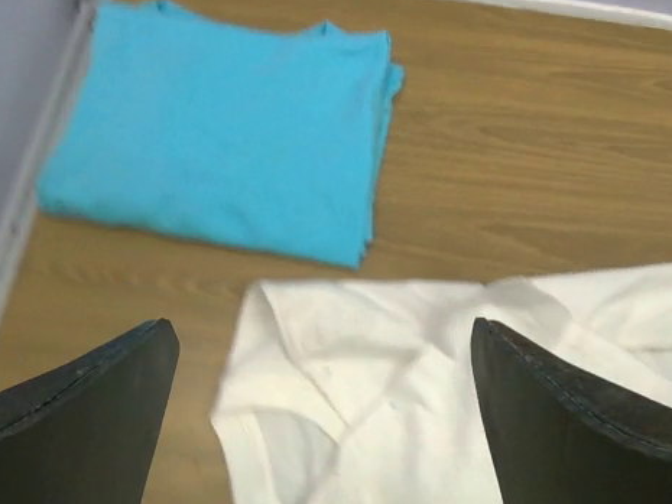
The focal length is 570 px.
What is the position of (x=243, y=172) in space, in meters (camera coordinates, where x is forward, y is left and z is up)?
(0.448, 0.073, 0.062)

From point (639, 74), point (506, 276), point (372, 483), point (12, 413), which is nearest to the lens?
point (12, 413)

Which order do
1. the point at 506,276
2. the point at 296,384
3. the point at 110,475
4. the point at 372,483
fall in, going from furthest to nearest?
the point at 506,276, the point at 296,384, the point at 372,483, the point at 110,475

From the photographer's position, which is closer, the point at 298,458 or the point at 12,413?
the point at 12,413

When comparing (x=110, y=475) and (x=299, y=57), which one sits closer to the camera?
(x=110, y=475)

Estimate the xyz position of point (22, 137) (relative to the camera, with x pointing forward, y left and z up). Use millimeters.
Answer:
(513, 282, 103)

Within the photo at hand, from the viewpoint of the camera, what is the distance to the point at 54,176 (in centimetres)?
43.4

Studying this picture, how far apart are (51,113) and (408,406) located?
0.407 m

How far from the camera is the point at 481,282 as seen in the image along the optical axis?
0.442 meters

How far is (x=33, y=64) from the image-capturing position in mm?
531

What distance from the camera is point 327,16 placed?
1.754 ft

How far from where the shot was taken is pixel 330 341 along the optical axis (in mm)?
403

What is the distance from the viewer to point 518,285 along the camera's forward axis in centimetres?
42.8

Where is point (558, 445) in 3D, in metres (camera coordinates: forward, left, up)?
(0.091, -0.037, -0.032)

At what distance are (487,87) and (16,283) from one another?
42.5 cm

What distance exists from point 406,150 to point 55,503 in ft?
1.402

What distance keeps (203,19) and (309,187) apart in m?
0.194

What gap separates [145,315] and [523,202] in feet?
1.036

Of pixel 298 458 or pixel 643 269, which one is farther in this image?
pixel 643 269

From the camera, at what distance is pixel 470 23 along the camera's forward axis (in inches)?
21.12

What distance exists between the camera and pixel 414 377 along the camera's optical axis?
405 millimetres

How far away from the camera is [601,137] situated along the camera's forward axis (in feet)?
1.626

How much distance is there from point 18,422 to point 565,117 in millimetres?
510
